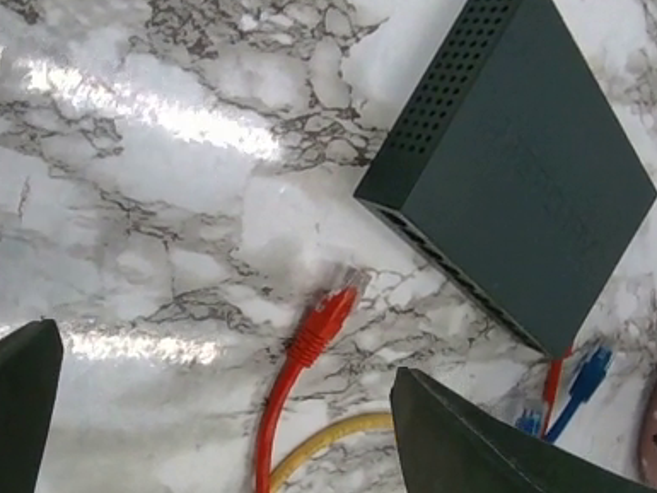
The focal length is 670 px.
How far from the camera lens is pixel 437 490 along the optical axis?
11.9 centimetres

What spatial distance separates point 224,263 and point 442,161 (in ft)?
0.284

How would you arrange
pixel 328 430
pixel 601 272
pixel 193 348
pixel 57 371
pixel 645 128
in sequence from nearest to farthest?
pixel 57 371 → pixel 193 348 → pixel 328 430 → pixel 601 272 → pixel 645 128

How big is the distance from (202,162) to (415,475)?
0.402 ft

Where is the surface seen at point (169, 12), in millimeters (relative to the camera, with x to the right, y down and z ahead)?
(-46, -67, 194)

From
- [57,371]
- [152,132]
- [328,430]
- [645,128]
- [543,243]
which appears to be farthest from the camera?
[645,128]

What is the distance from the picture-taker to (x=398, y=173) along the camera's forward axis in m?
0.250

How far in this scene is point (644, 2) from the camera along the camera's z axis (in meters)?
0.351

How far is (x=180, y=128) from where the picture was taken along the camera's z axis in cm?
20.5

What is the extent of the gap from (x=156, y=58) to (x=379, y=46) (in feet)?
0.291

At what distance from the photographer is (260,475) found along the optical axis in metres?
0.260

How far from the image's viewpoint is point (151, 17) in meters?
0.191

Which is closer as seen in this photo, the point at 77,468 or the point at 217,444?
the point at 77,468

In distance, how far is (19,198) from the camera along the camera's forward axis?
0.585ft

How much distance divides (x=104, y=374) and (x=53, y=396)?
63mm

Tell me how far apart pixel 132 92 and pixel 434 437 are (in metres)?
0.131

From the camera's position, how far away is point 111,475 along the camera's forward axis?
0.221m

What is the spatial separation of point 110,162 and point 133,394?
79mm

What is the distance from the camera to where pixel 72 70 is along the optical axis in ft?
0.591

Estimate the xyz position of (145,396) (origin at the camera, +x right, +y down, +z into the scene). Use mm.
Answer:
(-63, 52, 222)

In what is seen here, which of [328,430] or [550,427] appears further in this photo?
[550,427]

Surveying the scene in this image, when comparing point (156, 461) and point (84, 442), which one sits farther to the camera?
point (156, 461)

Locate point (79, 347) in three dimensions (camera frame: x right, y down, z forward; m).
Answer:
(-0.078, 0.031, 0.201)
